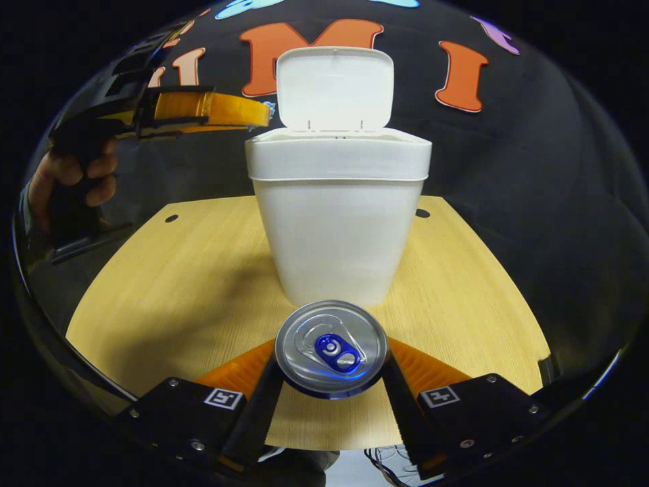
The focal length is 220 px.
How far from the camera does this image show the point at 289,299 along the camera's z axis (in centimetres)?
33.8

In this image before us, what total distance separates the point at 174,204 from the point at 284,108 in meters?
0.694

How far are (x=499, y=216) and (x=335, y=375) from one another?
2.461 feet

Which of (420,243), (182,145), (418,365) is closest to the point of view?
(418,365)

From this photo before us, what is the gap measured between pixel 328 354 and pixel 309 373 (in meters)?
0.015

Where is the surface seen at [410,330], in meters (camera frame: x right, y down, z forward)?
(0.127, 0.145, 0.280)

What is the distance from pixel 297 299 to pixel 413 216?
0.217m

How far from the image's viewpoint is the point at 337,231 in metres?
0.234

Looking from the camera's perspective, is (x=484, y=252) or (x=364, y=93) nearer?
(x=364, y=93)

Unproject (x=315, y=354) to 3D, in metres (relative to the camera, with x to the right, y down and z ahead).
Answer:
(-0.005, 0.065, 0.099)

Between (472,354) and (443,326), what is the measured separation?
0.077 m

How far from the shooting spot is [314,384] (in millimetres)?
86

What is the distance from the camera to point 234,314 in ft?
1.041

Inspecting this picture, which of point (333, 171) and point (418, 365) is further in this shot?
point (333, 171)

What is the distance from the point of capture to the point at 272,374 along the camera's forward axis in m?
0.091

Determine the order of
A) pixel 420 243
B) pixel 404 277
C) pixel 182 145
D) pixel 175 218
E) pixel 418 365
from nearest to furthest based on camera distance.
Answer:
1. pixel 418 365
2. pixel 404 277
3. pixel 420 243
4. pixel 182 145
5. pixel 175 218

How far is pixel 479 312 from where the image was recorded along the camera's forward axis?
0.285 meters

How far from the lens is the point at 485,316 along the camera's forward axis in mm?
276

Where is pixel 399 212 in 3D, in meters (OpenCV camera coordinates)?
(0.077, -0.037, 0.212)

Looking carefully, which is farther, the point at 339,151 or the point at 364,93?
the point at 364,93

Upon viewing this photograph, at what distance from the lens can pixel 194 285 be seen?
36.9 cm

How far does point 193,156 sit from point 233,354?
0.660 meters

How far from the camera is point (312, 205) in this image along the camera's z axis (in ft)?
0.704
